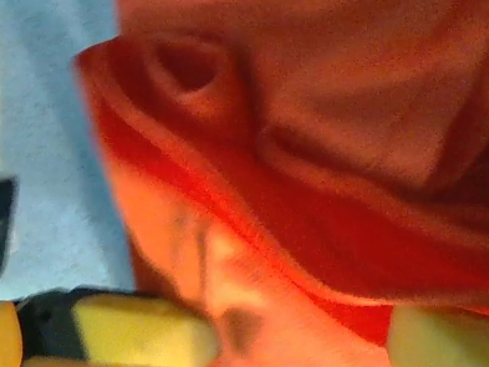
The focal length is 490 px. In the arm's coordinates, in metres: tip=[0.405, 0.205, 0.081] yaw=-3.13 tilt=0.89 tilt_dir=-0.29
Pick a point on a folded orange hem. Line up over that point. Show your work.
Folded orange hem: at (319, 253)
Going straight down, the gripper lands at: (309, 271)
Error right in the picture ≈ 0.000 m
Error up in the picture ≈ 0.004 m
Picture right, in the arm's axes = (cos(yaw), sin(yaw)) = (cos(-3.13), sin(-3.13)) = (-1.000, -0.012)
Picture up, in the arm's axes = (-sin(yaw), cos(yaw)) = (0.012, -1.000)
Move = error right × picture right + error up × picture up = 0.000 × (-1.000, -0.012) + 0.004 × (0.012, -1.000) = (0.000, -0.004) m
Goal = tip + move = (0.405, 0.205) + (0.000, -0.004) = (0.405, 0.201) m
Distance to move = √(0.000² + (-0.004)²) = 0.004 m
Lined up to begin with (within 0.02 m)? 0.004 < 0.02, so yes
